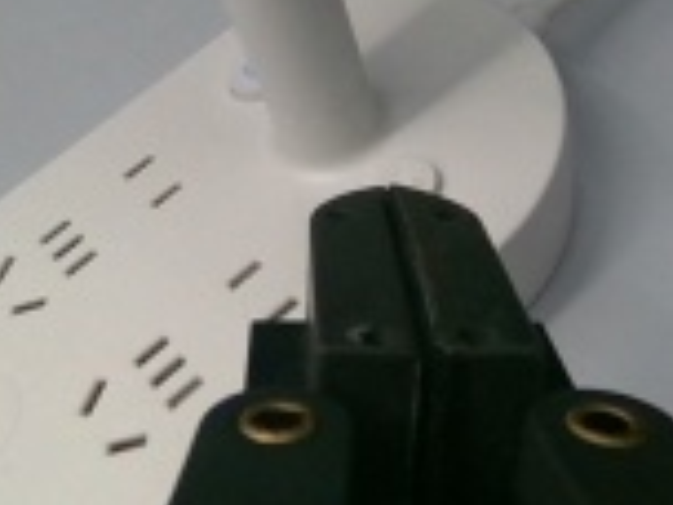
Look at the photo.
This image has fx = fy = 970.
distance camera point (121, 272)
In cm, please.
I'd say 20.5 cm.
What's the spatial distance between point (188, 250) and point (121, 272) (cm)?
Roughly 1.5 cm.
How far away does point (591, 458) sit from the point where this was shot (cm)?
6.8 cm from the camera.
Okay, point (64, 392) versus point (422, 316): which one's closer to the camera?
point (422, 316)
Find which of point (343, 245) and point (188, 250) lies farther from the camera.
I think point (188, 250).
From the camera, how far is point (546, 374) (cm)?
8.2 cm.
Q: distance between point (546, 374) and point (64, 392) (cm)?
It's about 13.3 cm.
